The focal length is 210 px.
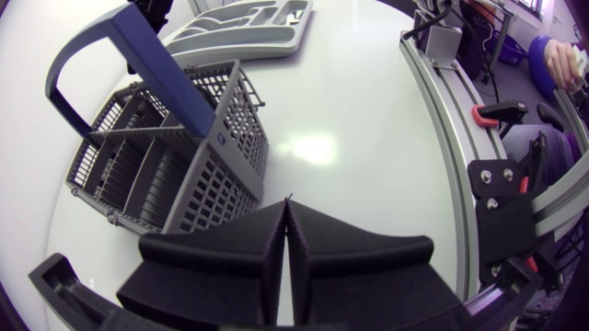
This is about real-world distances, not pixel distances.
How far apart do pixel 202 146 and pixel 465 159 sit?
0.761 ft

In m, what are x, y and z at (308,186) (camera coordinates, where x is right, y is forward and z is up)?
(0.024, 0.217, -0.038)

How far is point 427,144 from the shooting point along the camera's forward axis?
211mm

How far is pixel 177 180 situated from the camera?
16.5 cm

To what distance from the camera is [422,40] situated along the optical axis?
0.24 meters

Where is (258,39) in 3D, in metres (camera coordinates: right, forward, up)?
(-0.057, 0.384, 0.228)

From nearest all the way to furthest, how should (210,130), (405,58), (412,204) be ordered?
(210,130) < (412,204) < (405,58)

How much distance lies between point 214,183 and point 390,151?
0.19m

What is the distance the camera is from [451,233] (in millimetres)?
151

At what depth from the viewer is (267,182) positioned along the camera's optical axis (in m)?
0.23

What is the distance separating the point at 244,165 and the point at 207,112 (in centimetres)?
6.2

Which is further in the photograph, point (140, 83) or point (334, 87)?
point (334, 87)

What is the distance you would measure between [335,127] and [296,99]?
0.07 m

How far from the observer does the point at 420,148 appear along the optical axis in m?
0.21

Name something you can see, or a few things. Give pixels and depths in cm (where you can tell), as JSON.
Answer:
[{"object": "tabletop", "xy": [369, 138], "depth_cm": 23.3}, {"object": "organizer", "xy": [234, 27]}, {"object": "basket", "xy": [175, 161], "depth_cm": 16.2}]

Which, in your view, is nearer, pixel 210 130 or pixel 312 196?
pixel 210 130

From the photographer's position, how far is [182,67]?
1.211 feet

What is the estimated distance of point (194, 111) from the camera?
0.11 metres
